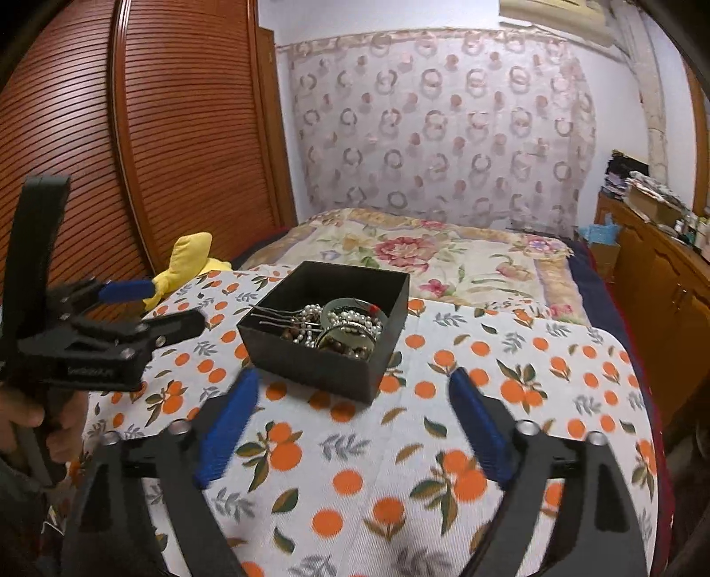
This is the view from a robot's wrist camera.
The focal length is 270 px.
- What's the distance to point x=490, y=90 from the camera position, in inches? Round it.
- 50 in
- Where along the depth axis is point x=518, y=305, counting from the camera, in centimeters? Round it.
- 59 cm
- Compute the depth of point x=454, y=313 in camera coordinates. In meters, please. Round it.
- 0.31 m
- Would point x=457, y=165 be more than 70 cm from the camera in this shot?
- Yes
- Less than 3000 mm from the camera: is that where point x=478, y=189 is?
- Yes
